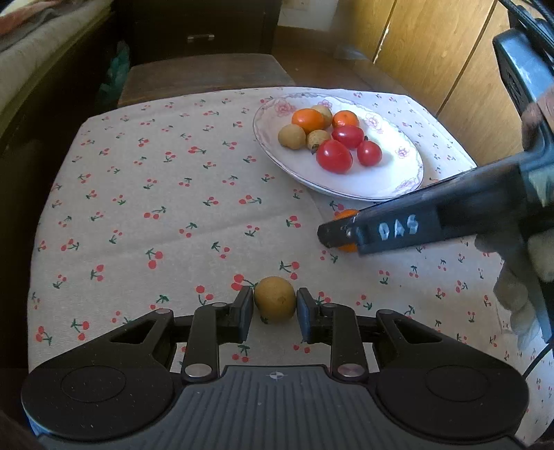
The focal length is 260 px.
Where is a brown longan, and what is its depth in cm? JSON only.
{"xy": [274, 303], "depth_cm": 13.9}
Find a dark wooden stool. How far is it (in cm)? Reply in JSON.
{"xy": [204, 74], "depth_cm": 34.5}
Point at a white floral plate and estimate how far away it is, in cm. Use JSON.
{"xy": [399, 173], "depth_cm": 25.2}
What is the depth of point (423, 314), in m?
0.18
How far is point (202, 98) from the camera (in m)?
0.30
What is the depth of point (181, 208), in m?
0.20
